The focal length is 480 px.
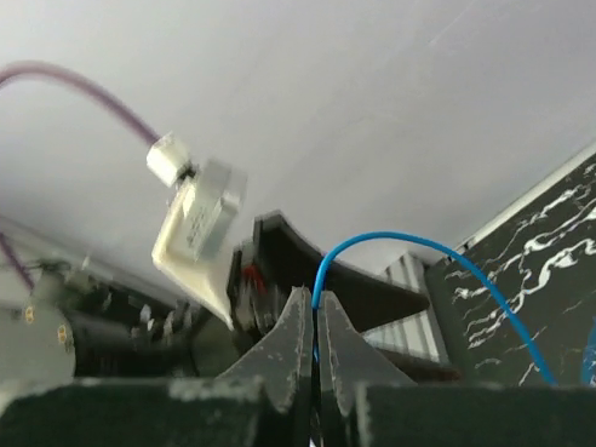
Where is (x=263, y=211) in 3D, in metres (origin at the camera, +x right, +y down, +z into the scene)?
(-0.048, -0.017, 0.666)

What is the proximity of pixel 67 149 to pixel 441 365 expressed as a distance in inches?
21.11

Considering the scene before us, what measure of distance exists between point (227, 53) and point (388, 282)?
0.344m

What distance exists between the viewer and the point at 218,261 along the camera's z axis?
0.790 ft

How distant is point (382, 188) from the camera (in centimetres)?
64.1

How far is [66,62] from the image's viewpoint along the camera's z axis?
536mm

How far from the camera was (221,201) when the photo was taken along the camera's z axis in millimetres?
216

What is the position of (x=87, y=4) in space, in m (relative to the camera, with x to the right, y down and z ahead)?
(-0.215, -0.225, 0.499)

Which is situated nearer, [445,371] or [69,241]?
[445,371]

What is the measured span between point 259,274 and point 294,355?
0.168 metres

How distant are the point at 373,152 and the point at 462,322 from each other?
9.43 inches

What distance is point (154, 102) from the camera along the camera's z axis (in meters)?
0.565

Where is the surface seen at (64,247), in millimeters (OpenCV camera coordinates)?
(-335, 35, 694)

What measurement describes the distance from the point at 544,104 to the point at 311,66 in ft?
0.931

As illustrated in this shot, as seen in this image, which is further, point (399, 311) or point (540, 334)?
point (540, 334)

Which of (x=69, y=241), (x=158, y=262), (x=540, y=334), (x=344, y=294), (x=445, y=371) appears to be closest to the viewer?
(x=158, y=262)

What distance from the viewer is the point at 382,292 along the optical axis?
0.307 m

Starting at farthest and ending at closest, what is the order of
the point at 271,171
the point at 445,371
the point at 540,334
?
the point at 271,171 > the point at 540,334 > the point at 445,371

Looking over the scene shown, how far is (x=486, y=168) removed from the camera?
0.617 meters

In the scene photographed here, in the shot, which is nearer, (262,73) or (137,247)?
(262,73)

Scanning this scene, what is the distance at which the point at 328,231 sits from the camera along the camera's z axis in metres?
0.690

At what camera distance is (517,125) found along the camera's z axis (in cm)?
57.7

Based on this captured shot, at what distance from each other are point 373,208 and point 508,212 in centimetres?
17.7
